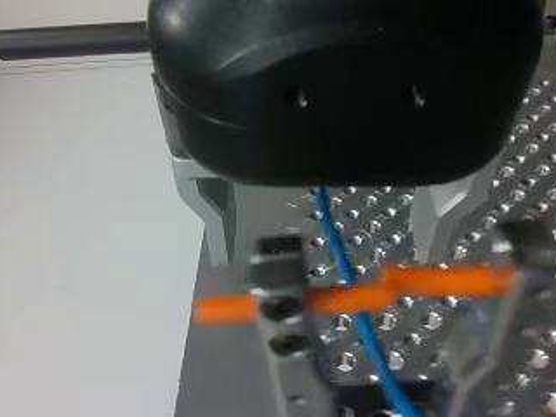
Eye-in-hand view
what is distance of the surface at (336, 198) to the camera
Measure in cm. 29.9 centimeters
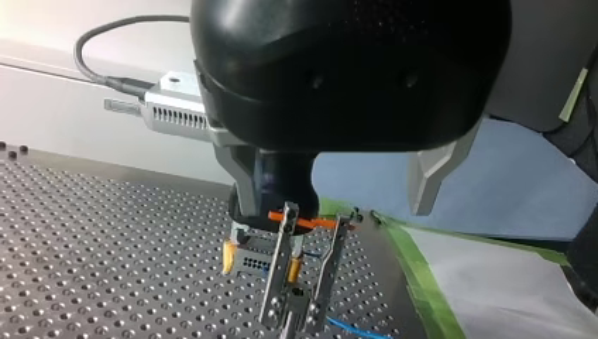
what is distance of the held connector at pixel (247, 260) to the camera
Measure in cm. 35.0 centimeters
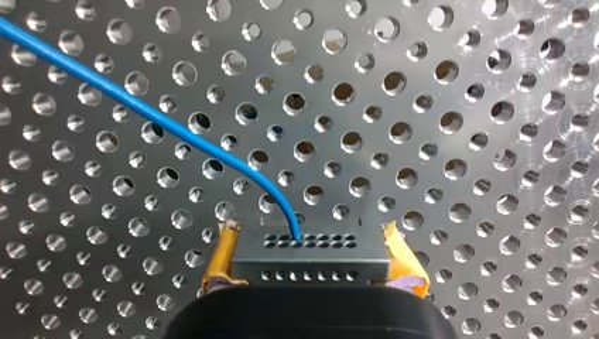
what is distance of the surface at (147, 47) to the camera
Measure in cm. 16.6 centimeters
